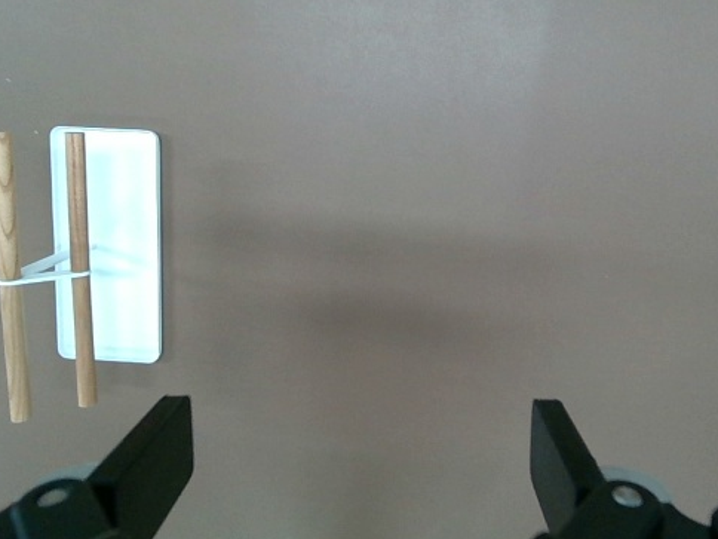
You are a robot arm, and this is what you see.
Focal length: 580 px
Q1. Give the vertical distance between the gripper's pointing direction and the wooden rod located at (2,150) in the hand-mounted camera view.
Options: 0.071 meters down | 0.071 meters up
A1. 0.071 meters up

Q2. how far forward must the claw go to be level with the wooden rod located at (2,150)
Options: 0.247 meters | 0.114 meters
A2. 0.247 meters

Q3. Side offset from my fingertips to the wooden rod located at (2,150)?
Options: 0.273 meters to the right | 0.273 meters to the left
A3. 0.273 meters to the left

